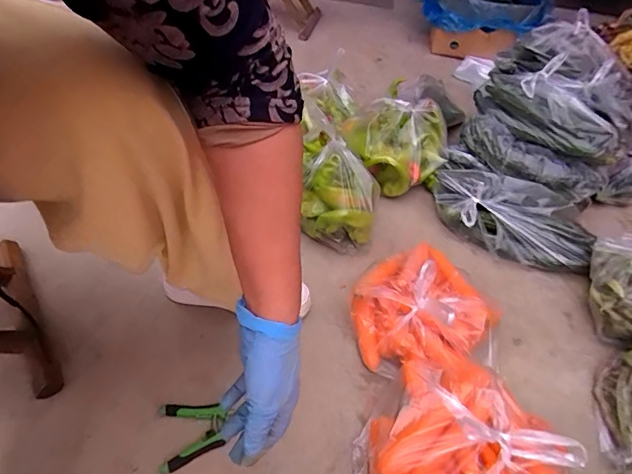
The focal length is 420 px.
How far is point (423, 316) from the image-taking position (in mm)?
658

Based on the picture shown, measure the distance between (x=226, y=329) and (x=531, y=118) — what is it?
2.860 ft

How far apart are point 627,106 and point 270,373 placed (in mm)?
1227

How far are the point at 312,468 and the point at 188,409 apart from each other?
188mm

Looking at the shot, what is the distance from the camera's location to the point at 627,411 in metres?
0.616

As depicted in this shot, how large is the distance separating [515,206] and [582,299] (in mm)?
227

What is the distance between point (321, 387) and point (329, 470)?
0.114 m

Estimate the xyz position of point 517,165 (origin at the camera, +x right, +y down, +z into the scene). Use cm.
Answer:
(47.5, -16.9, 97.0)

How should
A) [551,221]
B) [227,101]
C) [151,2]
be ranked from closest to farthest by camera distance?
[151,2] < [227,101] < [551,221]

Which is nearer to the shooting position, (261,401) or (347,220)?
(261,401)

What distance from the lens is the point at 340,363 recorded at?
678mm

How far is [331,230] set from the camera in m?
0.795

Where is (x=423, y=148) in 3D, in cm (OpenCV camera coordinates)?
(26.8, -22.0, 102.9)

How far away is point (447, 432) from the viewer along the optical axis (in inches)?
19.61

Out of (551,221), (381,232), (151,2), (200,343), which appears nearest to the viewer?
(151,2)

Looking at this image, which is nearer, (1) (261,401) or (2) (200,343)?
(1) (261,401)

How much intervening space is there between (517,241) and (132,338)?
0.766 meters

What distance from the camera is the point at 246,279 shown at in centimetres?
35.5

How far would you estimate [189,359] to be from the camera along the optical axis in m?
0.645

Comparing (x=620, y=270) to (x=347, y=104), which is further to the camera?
(x=347, y=104)

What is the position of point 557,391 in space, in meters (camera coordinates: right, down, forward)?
(0.400, 0.255, 0.687)

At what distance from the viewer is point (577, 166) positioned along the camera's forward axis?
941 millimetres

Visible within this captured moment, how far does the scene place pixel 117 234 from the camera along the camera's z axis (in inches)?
14.55
